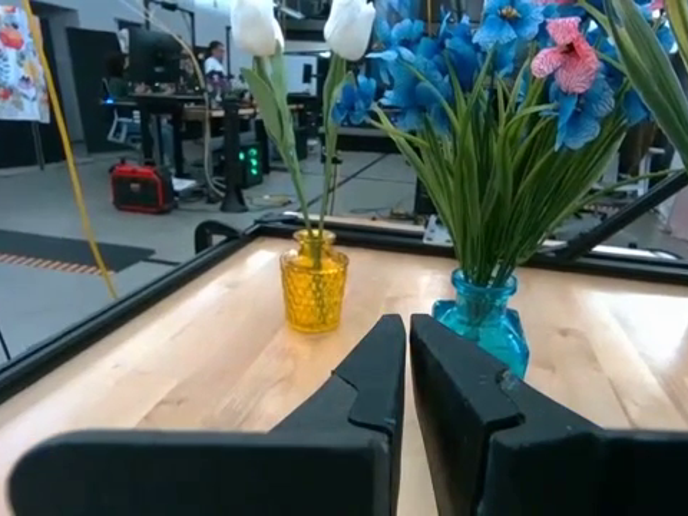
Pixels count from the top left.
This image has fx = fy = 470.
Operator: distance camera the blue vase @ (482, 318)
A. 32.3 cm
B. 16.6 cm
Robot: A.
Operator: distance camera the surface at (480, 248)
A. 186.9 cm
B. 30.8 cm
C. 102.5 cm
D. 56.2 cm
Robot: B.
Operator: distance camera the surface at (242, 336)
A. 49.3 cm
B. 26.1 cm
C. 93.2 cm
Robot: A.
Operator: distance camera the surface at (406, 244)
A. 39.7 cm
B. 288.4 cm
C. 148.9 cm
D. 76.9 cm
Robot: D.
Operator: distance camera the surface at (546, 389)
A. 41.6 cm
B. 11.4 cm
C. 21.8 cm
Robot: A.
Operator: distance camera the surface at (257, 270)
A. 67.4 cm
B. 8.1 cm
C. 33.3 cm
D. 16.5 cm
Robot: A.
